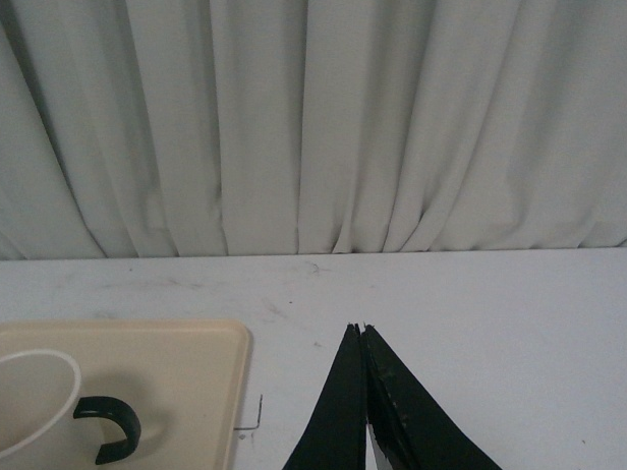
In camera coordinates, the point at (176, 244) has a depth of 0.57m.
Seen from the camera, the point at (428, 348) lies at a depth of 0.45m.
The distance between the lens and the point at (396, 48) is 0.44m.
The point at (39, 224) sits 0.54m from the camera.
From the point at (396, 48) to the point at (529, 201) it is 0.28m.
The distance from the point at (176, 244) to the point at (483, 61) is 0.45m.
